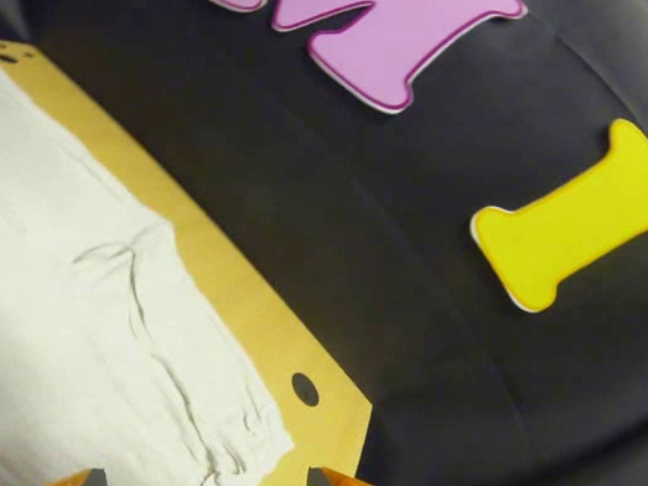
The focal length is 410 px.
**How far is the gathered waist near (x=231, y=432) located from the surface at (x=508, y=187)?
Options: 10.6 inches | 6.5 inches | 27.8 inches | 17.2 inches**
17.2 inches

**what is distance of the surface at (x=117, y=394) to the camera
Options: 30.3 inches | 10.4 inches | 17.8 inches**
10.4 inches

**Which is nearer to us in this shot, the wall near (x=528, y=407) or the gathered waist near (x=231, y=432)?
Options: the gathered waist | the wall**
the gathered waist

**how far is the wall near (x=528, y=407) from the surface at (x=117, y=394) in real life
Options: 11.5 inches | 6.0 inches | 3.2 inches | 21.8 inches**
21.8 inches

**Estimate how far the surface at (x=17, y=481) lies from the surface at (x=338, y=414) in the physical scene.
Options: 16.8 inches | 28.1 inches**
16.8 inches

